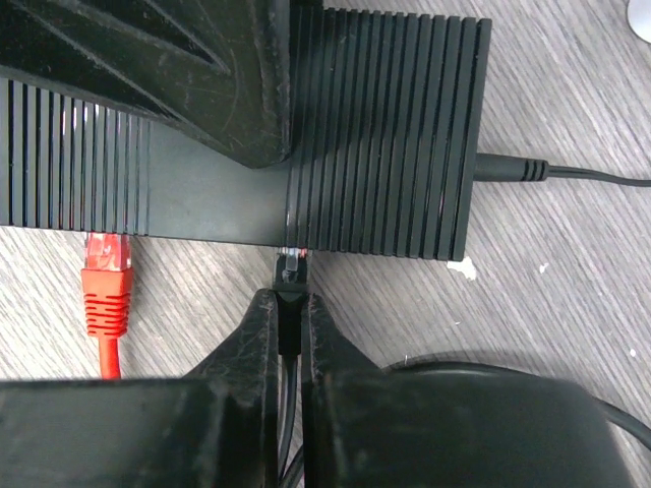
### Who's farther from the camera here, point (648, 67) or point (365, 435)?
Point (648, 67), by depth.

### Who's farther from the camera here, the small dark plug located at (288, 272) or point (187, 367)?
Point (187, 367), by depth.

### Who's farther from the camera here, point (642, 202) or point (105, 133)?
Point (642, 202), by depth.

### Who's farther from the camera here, point (74, 23) or the red plug located at (106, 269)?
The red plug located at (106, 269), by depth.

### How far would I have to move to get from point (105, 133) to the red plug located at (106, 269) in a straight line?
Just about 40 mm.

### Determine the distance from the small dark plug located at (288, 272) to point (74, 23).
It comes to 80 mm.

### In this picture, how far from the camera is point (514, 158)?
Roughly 136 mm from the viewpoint.

